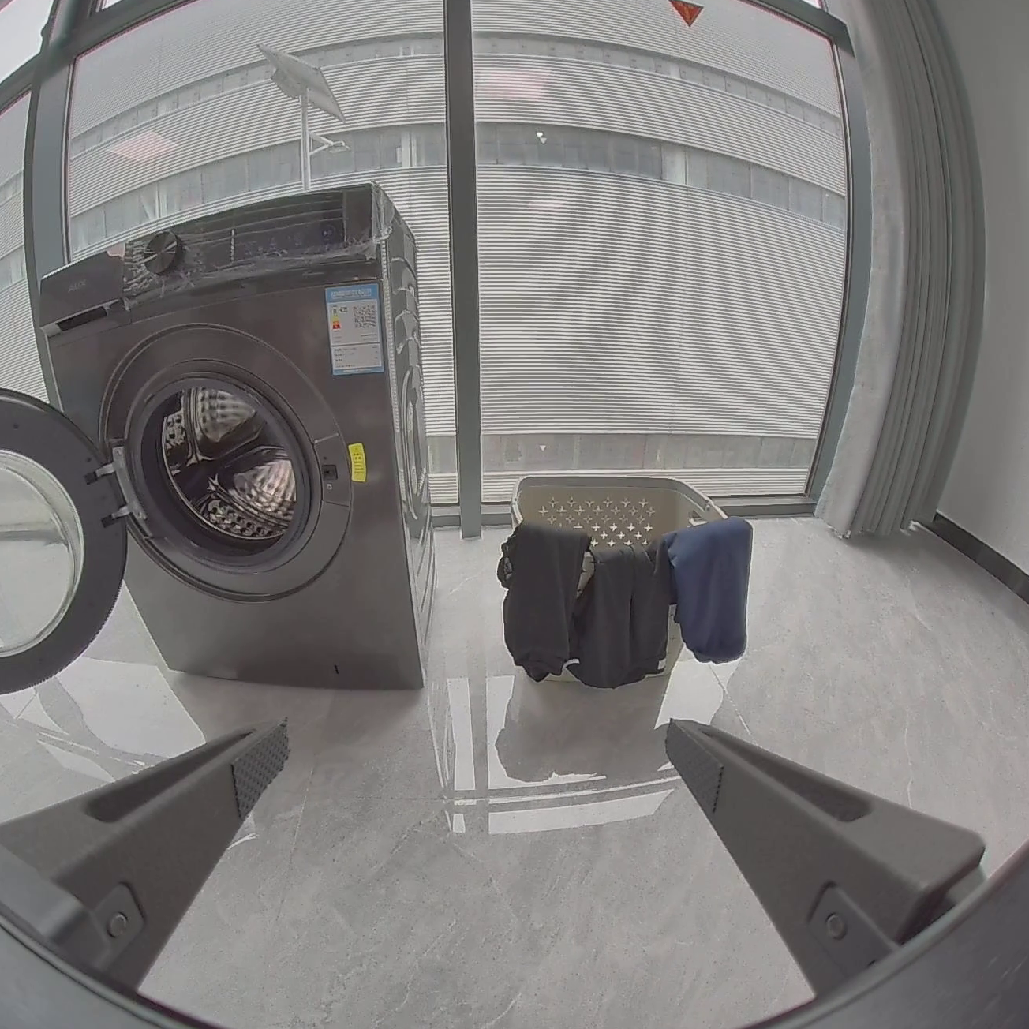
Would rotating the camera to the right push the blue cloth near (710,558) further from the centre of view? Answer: no
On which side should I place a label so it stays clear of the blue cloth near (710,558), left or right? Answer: left
